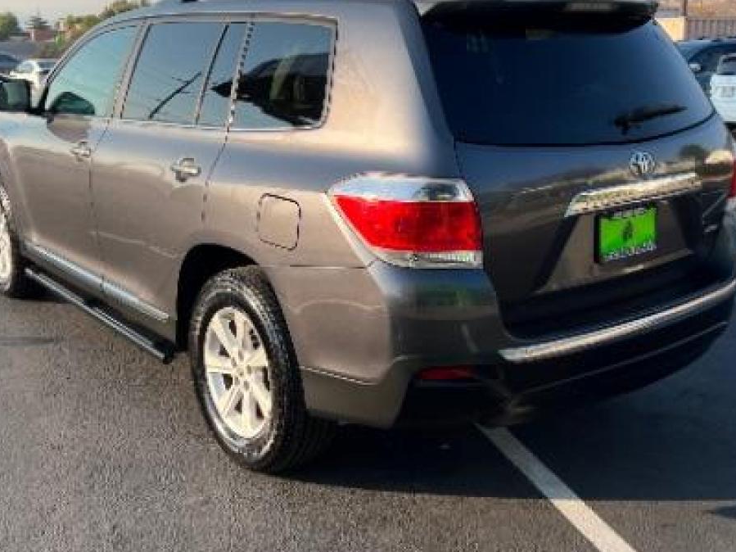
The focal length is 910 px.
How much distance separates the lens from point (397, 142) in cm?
281

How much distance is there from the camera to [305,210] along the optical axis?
117 inches

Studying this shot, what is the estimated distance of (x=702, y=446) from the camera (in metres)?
3.78

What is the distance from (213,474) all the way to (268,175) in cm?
121

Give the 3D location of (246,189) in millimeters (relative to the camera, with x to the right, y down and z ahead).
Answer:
(-430, -307, 3203)

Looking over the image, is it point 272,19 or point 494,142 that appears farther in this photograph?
point 272,19

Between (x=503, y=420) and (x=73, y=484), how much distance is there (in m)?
1.65

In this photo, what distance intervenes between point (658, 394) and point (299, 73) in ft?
7.56

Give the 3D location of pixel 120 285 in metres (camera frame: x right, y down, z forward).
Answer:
(-1.14, 0.04, 4.16)

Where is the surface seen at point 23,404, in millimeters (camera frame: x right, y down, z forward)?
(-1584, 591, 4173)

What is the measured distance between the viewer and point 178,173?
141 inches

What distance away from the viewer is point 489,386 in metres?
2.90

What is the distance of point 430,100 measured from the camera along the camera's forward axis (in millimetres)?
2833

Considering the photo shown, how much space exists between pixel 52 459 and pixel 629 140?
2.54 m

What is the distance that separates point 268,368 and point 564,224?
1.14 meters

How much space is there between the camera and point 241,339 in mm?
3428

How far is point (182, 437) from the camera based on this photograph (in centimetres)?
386

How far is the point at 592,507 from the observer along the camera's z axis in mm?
3312

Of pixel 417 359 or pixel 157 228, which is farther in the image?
pixel 157 228

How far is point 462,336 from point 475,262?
9.0 inches
